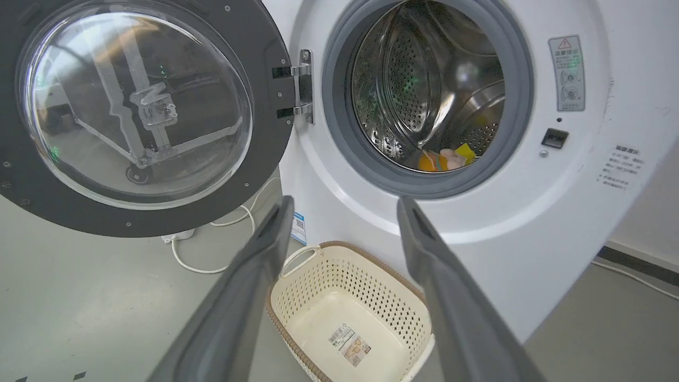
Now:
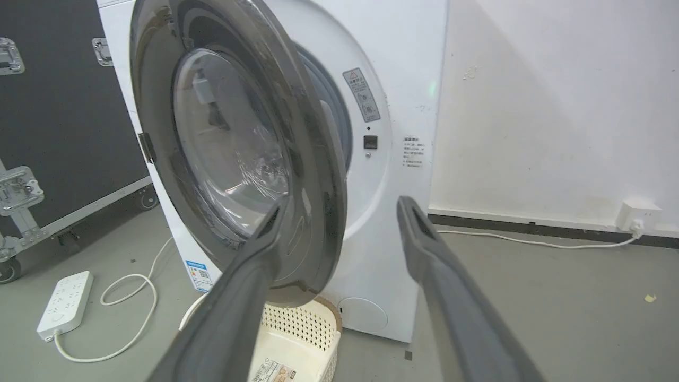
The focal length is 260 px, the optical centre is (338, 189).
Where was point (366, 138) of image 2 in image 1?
[550, 131]
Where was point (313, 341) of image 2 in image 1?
[393, 325]
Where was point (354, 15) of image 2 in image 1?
out of view
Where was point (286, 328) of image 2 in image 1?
[368, 301]
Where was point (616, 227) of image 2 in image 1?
out of view
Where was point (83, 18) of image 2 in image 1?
out of view
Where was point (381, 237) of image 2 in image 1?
[519, 254]
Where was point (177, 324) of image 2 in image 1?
hidden
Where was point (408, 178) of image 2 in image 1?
[596, 198]
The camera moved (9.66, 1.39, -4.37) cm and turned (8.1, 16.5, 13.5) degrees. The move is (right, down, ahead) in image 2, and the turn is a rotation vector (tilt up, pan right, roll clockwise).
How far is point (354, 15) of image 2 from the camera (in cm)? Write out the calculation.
Same point in image 1: out of view, so can't triangulate
Estimated depth ≈ 34.1 cm
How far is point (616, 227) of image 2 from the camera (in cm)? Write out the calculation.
Same point in image 1: out of view, so can't triangulate
Estimated depth ≈ 83.4 cm
